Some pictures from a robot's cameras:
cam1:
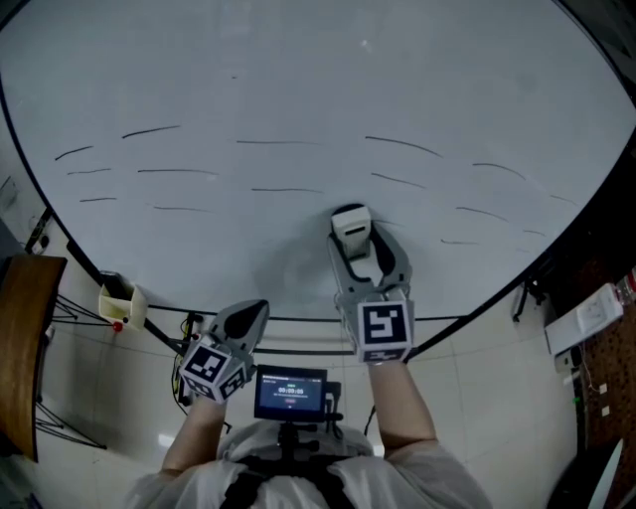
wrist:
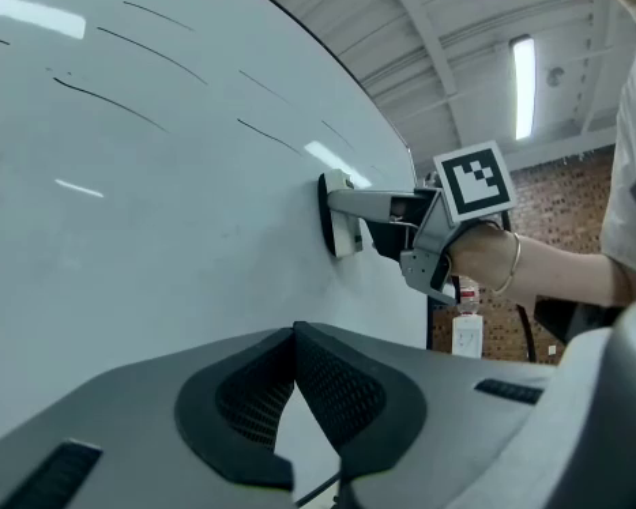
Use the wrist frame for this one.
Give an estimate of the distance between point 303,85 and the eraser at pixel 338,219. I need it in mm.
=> 239
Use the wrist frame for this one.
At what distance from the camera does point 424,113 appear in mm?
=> 1690
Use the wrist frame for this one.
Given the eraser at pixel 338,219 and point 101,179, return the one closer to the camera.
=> point 101,179
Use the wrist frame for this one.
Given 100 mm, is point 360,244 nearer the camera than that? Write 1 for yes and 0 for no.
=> 0
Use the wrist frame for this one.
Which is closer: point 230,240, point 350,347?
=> point 350,347
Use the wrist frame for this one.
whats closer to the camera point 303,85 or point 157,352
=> point 157,352
